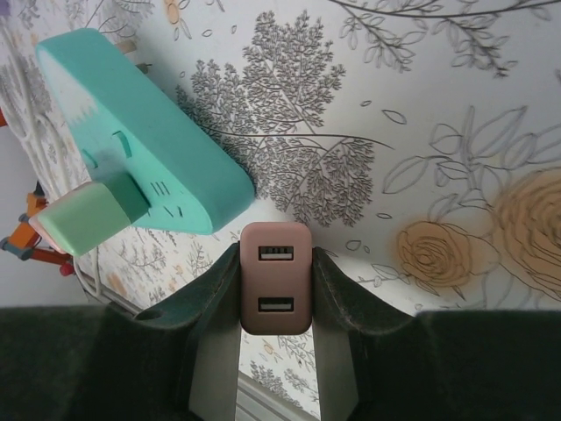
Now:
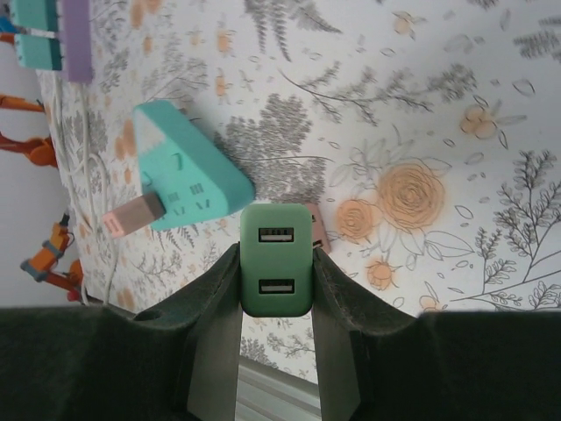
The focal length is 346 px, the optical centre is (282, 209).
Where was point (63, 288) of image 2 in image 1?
[54, 264]
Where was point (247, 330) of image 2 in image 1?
on the gripper
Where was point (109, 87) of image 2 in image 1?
[29, 19]
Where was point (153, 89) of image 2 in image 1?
[81, 19]
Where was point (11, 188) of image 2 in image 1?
out of view
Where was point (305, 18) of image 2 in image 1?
out of view
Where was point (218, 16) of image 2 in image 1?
out of view
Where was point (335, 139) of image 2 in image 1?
[396, 103]
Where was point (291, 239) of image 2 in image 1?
moved
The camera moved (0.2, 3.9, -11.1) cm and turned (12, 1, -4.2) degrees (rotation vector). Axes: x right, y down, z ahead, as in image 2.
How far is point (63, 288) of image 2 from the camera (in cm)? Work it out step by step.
Match in image 1: (54, 264)
Lens distortion: small
With the camera's turn undone = (54, 264) rotated by (-12, -1, 4.2) degrees = (26, 324)
Disparity in x = 26 - 63 = -37 px
Pixels from centre = 26 - 282 = -256 px
Depth = (focal length * move right - pixels from centre * move ahead) / disparity = (346 * 0.2 - (-256) * (-11.1)) / (-37) = (69.2 - 2841.6) / (-37) = -2772.4 / (-37) = 74.9 cm
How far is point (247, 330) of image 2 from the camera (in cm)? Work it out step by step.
Match in image 1: it moves with the camera, so can't triangulate
Estimated depth: about 4.2 cm
